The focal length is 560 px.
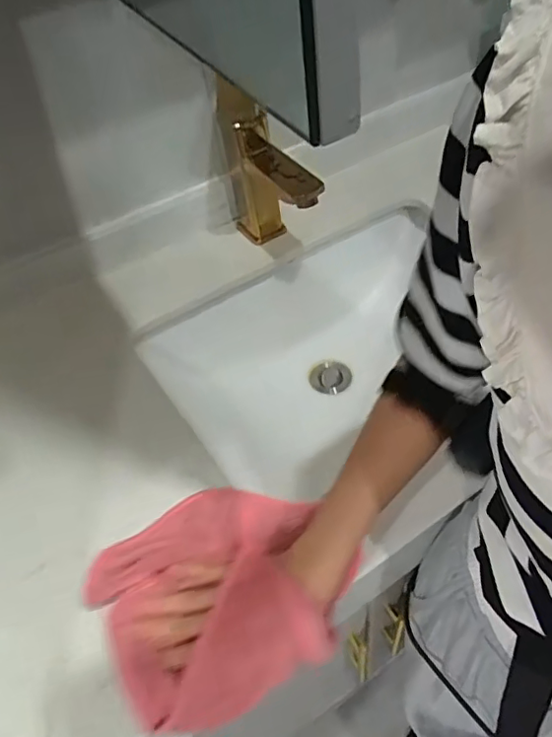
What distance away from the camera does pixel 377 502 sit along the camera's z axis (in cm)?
41.0

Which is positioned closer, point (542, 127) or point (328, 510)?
point (542, 127)

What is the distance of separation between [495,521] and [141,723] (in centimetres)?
29.3

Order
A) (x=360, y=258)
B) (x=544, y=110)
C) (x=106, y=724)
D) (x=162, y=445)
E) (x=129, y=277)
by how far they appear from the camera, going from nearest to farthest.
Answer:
(x=544, y=110)
(x=106, y=724)
(x=162, y=445)
(x=129, y=277)
(x=360, y=258)

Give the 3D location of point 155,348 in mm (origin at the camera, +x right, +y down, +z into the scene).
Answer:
(-141, -18, 706)

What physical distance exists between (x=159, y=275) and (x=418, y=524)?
1.411 ft

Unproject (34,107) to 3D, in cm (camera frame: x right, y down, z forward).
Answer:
(-21.7, -23.5, 58.4)

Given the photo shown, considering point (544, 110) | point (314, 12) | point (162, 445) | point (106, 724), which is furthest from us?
point (162, 445)

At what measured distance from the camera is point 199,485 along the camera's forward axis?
1.712 feet

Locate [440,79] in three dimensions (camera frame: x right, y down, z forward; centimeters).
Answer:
(24.7, -41.8, 85.8)

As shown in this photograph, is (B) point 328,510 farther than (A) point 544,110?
Yes

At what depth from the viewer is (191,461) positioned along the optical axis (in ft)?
1.79

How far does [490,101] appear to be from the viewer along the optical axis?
0.20 meters

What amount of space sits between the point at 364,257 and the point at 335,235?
0.06 m

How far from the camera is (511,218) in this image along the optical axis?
0.672 feet

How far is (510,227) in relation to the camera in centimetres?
20.6

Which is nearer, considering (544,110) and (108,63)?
(544,110)

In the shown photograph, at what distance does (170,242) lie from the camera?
2.465 ft

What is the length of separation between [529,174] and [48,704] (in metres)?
0.46

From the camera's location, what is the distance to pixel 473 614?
0.40m

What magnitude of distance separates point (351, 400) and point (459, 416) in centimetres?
34.3

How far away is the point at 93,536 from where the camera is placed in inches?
19.59

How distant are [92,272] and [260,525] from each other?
0.40 metres
